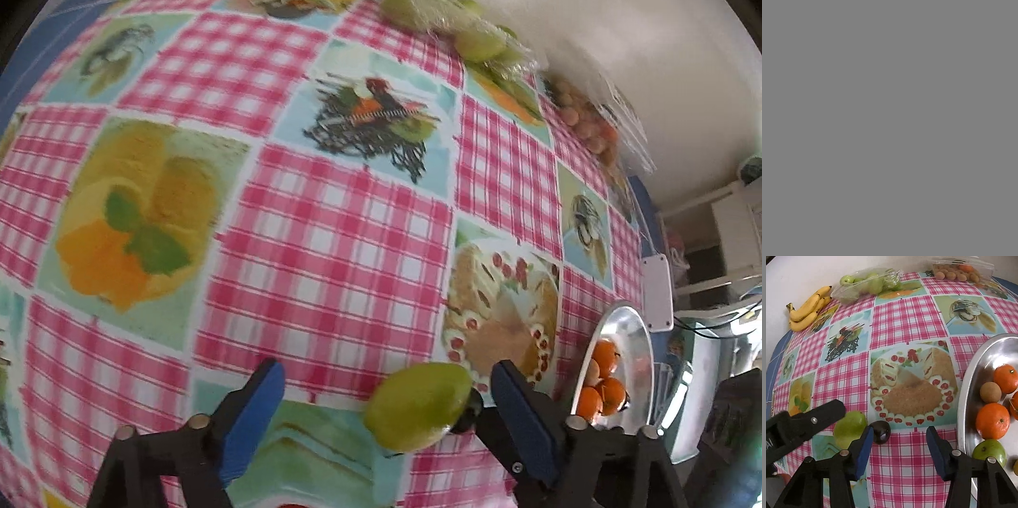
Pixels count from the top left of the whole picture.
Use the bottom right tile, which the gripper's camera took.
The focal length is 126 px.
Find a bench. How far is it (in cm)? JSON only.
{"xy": [903, 323], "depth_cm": 18.7}
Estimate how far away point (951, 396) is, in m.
0.142
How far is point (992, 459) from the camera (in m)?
0.063
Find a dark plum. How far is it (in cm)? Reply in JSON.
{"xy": [881, 432], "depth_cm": 13.4}
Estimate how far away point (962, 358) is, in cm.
14.9
